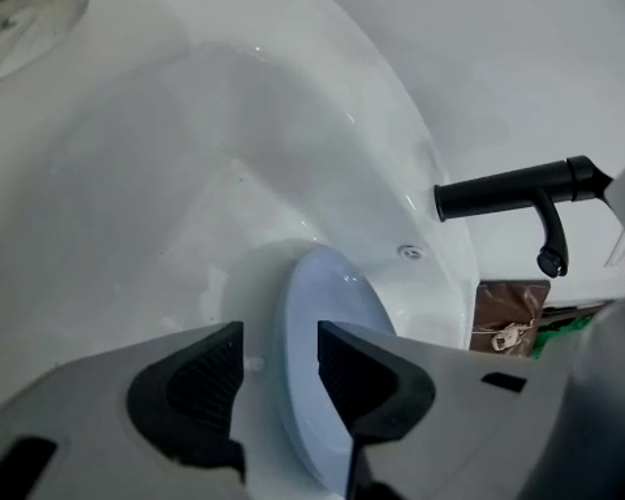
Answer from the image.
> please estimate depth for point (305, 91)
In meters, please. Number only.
0.112
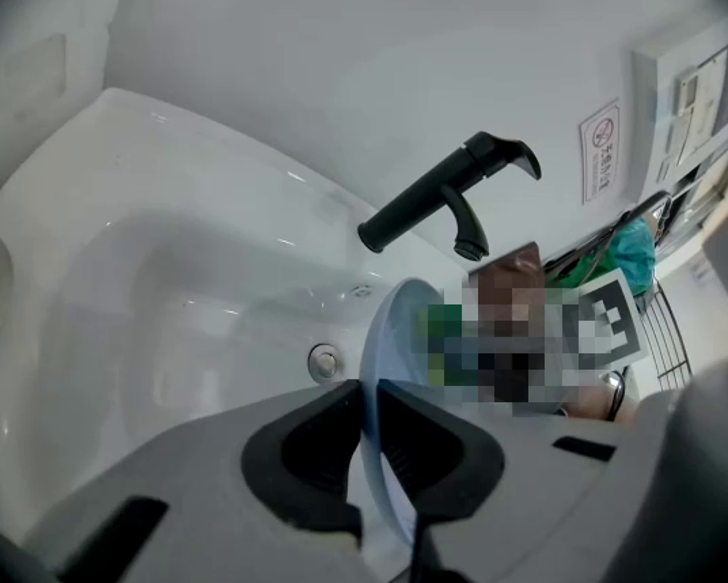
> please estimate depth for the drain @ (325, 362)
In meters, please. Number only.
0.289
